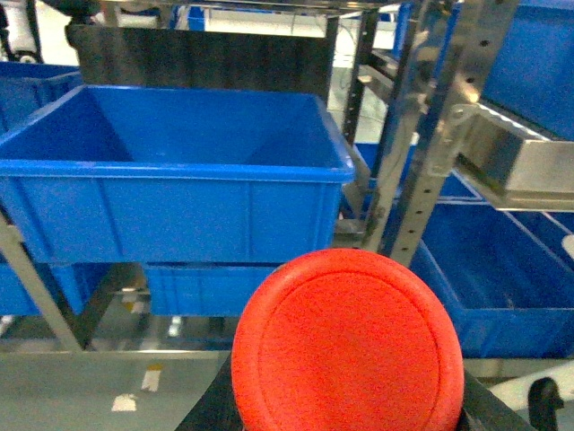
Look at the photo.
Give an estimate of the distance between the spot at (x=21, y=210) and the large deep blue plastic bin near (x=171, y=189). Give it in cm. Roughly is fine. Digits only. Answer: 19
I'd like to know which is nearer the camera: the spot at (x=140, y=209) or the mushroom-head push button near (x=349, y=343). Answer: mushroom-head push button near (x=349, y=343)
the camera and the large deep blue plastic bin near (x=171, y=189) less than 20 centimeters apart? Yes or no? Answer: No
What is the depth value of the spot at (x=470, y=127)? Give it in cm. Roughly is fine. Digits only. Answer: 56
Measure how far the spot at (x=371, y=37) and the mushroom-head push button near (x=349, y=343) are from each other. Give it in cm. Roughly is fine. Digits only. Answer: 113
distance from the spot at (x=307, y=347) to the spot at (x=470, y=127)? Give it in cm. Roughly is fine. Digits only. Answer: 58
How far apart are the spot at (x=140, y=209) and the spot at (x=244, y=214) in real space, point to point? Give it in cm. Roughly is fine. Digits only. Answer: 13
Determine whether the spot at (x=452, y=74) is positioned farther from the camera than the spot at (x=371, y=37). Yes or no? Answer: No
